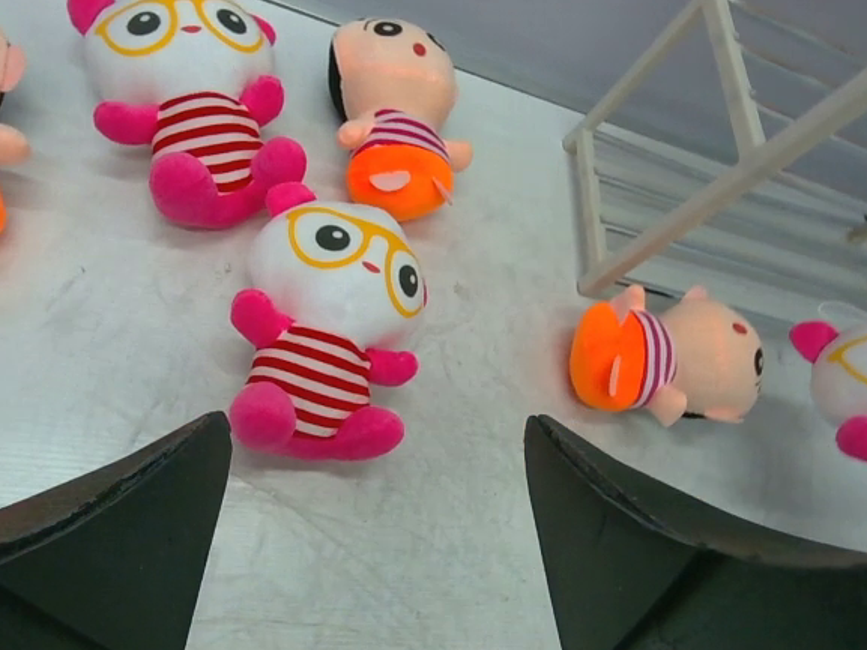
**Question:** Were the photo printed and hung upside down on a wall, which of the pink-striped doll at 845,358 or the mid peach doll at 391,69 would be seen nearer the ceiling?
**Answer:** the pink-striped doll

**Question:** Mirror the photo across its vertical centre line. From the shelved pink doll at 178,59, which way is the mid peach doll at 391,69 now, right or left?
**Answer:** left

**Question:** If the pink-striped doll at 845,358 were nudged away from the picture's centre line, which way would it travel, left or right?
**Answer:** right

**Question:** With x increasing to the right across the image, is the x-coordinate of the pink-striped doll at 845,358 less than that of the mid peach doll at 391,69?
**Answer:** no

